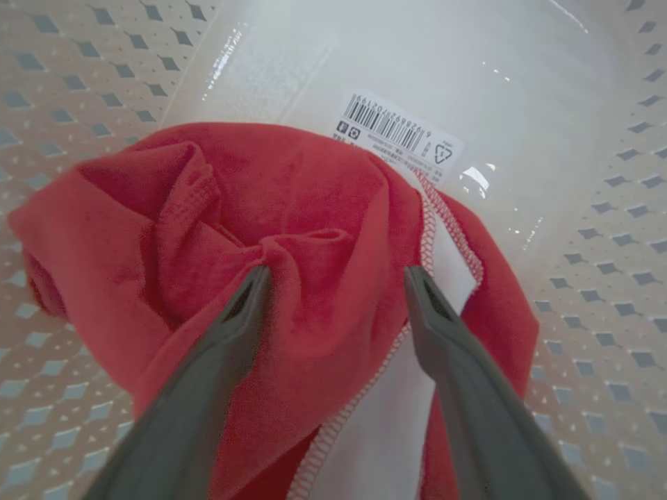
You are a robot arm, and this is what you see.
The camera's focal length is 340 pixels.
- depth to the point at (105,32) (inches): 4.9
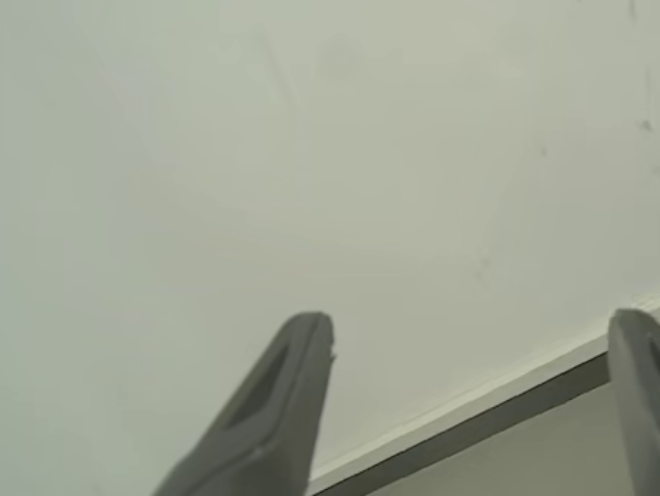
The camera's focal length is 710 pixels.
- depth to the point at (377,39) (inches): 22.4
